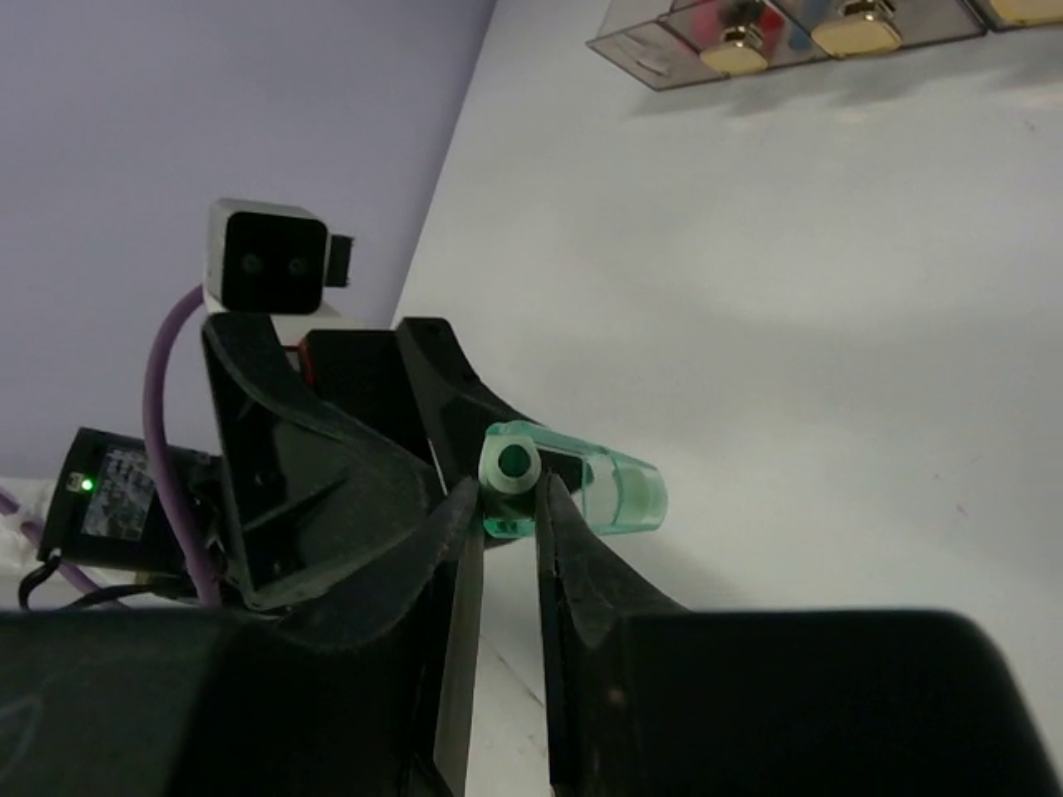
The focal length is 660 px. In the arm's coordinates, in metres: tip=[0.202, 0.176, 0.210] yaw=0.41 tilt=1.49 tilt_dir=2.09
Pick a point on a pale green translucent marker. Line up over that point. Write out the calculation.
Pale green translucent marker: pixel (622, 497)
Where the gripper would land: (511, 488)
Offset right in the image ≈ -0.006 m (as if seen from straight overhead; perspective puts the point's pixel right of the landing spot)
Offset up in the image ≈ 0.010 m
Image right, in the arm's axes = (cos(yaw), sin(yaw)) = (cos(0.41), sin(0.41)) = (0.917, 0.399)
Image up, in the arm's axes = (-sin(yaw), cos(yaw)) = (-0.399, 0.917)
Move = offset right × image right + offset up × image up = -0.006 × (0.917, 0.399) + 0.010 × (-0.399, 0.917) = (-0.009, 0.007) m
New position = tip + move = (0.202, 0.176) + (-0.009, 0.007) = (0.193, 0.183) m
Length of the move = √((-0.009)² + 0.007²) = 0.011 m
Lined up before moving (within 0.02 m)? 0.011 < 0.02, so yes
